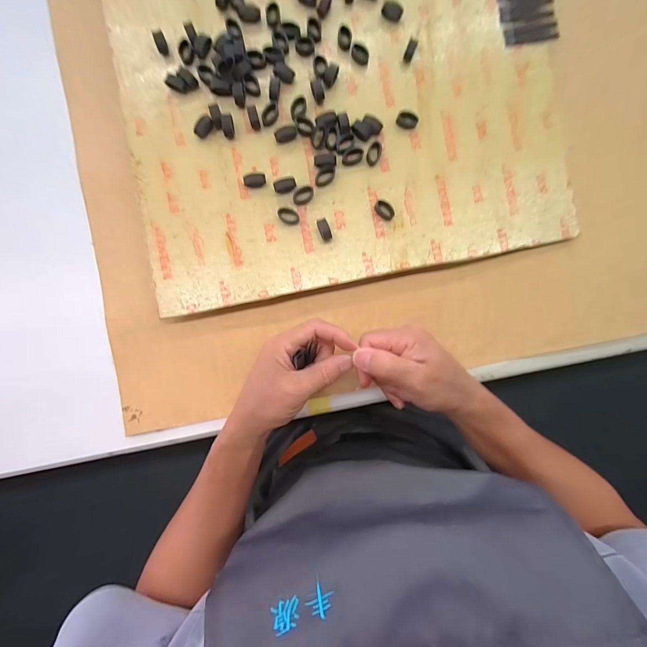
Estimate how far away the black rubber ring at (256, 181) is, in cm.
32.0
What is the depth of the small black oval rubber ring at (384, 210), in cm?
32.4
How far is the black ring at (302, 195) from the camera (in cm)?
32.0
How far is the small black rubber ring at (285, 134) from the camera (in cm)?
32.0
